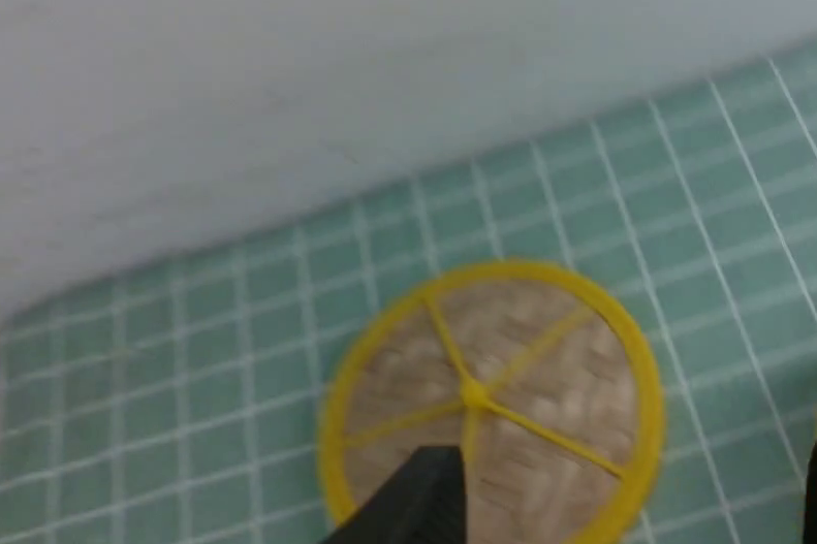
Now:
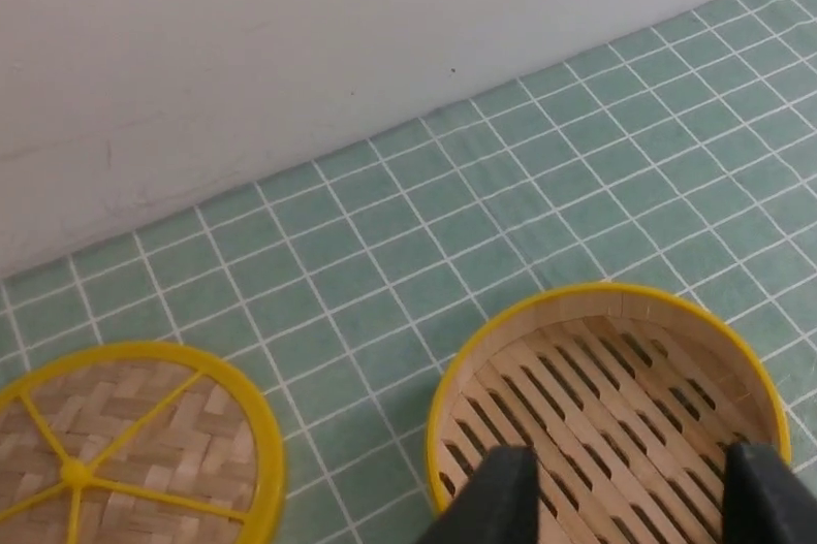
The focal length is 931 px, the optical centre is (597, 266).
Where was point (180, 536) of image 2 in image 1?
[560, 478]
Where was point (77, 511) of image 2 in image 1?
[472, 431]
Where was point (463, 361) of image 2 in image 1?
out of view
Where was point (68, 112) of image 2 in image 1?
[495, 26]
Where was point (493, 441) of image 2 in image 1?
out of view
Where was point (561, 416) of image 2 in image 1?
out of view
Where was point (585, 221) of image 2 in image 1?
out of view
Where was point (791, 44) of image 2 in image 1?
out of view
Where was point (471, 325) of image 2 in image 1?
out of view
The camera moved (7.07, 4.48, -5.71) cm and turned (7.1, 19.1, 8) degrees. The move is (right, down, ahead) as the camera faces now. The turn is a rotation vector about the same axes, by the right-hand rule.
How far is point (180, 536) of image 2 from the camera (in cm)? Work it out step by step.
In image 1: (560, 478)
Lens distortion: small
With the camera's turn undone = (560, 478) rotated by (-7.1, -19.1, -8) degrees = (268, 650)
Disparity in y = 650 - 536 = 114 px
Pixels from centre = 650 - 266 = 384 px
Depth = (focal length * move down - pixels from centre * move ahead) / disparity = (931 * 4.48 - 384 * (-5.71)) / 114 = (4170.88 - (-2192.64)) / 114 = 6363.52 / 114 = 55.8 cm
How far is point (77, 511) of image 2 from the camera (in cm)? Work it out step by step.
In image 1: (472, 431)
Lens distortion: small
With the camera's turn undone = (472, 431) rotated by (-7.1, -19.1, -8) degrees = (156, 621)
Disparity in y = 621 - 511 = 110 px
Pixels from centre = 621 - 266 = 355 px
Depth = (focal length * move down - pixels from centre * move ahead) / disparity = (931 * 4.48 - 355 * (-5.71)) / 110 = (4170.88 - (-2027.05)) / 110 = 6197.93 / 110 = 56.3 cm
